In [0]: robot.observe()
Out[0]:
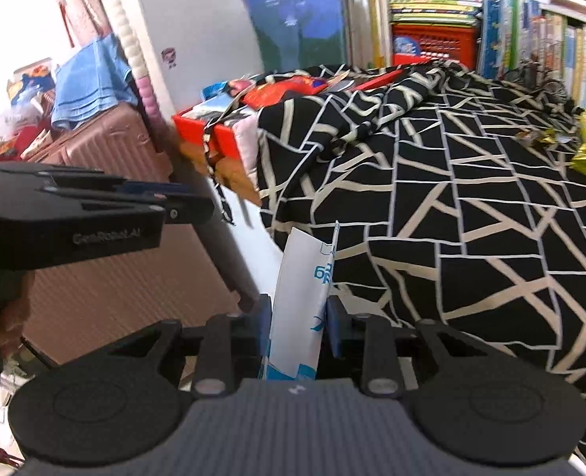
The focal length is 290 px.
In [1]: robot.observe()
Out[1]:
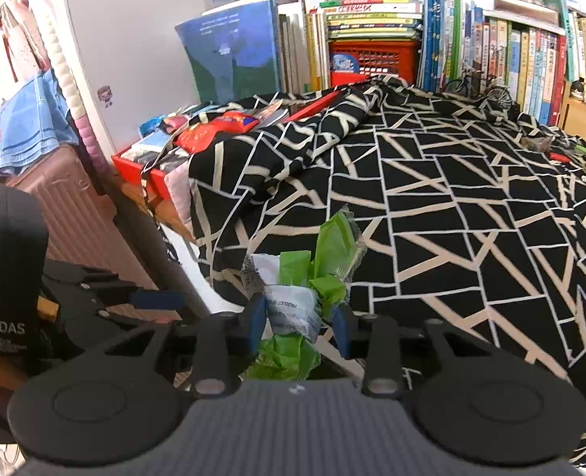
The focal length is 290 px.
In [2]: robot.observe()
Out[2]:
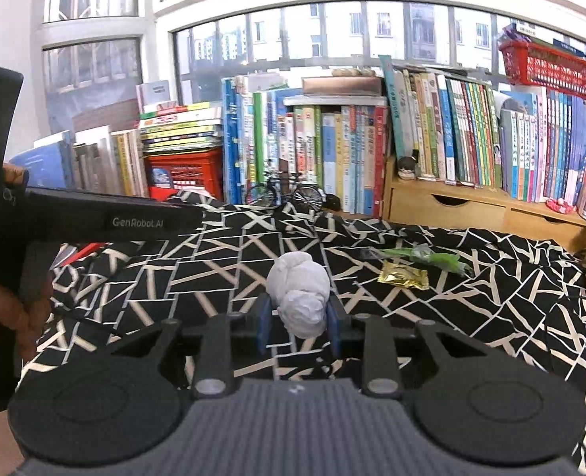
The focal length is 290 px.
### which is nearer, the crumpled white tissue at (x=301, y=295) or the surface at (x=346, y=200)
the crumpled white tissue at (x=301, y=295)

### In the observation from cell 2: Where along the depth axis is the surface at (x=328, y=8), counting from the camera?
about 63.8 centimetres

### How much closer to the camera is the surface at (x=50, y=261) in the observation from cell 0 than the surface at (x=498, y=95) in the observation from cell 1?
41.1 centimetres

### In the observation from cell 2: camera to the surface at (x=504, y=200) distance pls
about 45.9 centimetres

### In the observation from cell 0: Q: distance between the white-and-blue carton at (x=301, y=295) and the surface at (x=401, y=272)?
about 15.0 centimetres

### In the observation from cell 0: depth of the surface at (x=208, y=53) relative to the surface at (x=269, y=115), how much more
about 16.9 centimetres

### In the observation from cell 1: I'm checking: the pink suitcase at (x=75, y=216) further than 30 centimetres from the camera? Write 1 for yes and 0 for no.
1

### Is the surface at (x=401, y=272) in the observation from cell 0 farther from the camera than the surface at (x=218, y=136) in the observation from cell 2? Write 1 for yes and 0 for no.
0

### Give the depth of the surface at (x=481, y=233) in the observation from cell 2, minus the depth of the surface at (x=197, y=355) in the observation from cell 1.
40.2 centimetres

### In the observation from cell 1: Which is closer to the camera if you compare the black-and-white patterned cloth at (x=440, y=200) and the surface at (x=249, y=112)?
the black-and-white patterned cloth at (x=440, y=200)

